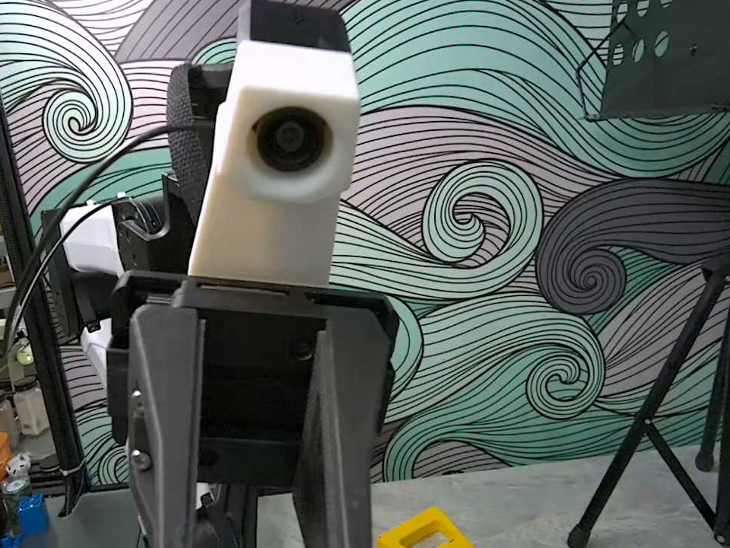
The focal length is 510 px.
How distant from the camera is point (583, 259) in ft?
2.67

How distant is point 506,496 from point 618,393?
0.25m

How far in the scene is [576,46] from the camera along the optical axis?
76.0cm

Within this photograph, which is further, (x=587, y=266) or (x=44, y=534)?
(x=587, y=266)

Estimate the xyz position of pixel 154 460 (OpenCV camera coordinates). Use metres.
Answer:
(-0.049, 0.041, 0.111)

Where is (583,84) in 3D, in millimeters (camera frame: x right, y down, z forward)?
(272, -230, 771)

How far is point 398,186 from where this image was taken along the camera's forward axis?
749 millimetres

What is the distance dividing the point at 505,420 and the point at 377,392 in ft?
2.44

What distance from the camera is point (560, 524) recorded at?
0.66m

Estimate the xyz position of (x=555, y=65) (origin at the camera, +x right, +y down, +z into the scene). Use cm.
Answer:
(23.5, -25.2, 76.0)

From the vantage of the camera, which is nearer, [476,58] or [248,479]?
[248,479]

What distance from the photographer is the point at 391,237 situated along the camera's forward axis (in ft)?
2.49

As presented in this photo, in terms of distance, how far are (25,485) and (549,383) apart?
0.78 m

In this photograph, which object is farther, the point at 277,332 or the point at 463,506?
the point at 463,506

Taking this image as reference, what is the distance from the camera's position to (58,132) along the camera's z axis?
64.2 cm

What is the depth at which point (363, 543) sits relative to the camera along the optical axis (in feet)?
0.37

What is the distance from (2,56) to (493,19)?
2.128ft

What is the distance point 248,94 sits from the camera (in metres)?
0.12

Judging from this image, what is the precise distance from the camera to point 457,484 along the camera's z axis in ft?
2.46

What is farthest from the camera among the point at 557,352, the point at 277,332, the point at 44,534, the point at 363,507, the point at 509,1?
the point at 557,352

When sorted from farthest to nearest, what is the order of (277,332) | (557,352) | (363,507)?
(557,352) → (277,332) → (363,507)

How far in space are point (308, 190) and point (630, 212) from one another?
0.77m

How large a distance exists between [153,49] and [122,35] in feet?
0.14
